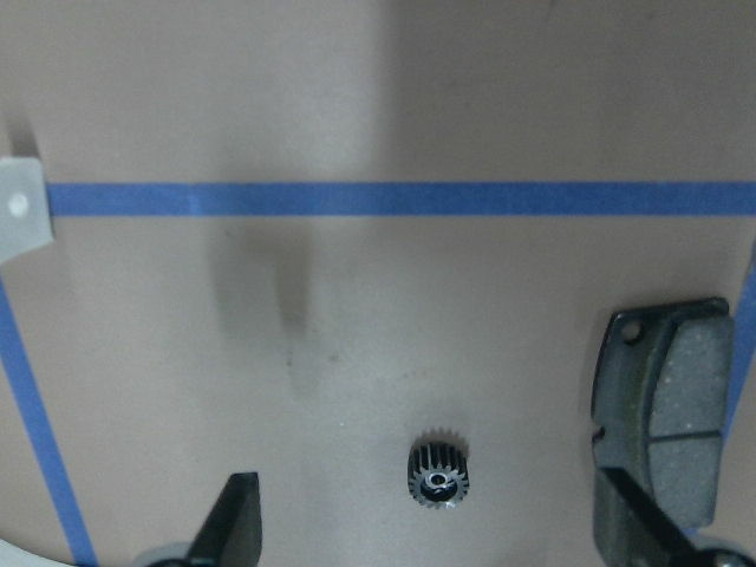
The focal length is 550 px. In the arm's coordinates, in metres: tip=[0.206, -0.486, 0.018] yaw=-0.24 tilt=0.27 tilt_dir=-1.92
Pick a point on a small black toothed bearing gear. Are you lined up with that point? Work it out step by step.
Small black toothed bearing gear: pixel (437, 467)
Going straight down, the gripper lands at: (419, 410)
Error right in the picture ≈ 0.006 m
Error up in the picture ≈ -0.018 m
Picture right, in the arm's axes = (cos(yaw), sin(yaw)) = (cos(-0.24), sin(-0.24)) = (0.971, -0.238)
Picture up, in the arm's axes = (-sin(yaw), cos(yaw)) = (0.238, 0.971)
Move = error right × picture right + error up × picture up = 0.006 × (0.971, -0.238) + (-0.018) × (0.238, 0.971) = (0.002, -0.019) m
Goal = tip + move = (0.206, -0.486) + (0.002, -0.019) = (0.208, -0.505) m
Distance to move = √(0.002² + (-0.019)²) = 0.019 m
Lined up (within 0.02 m)? 0.019 < 0.02, so yes
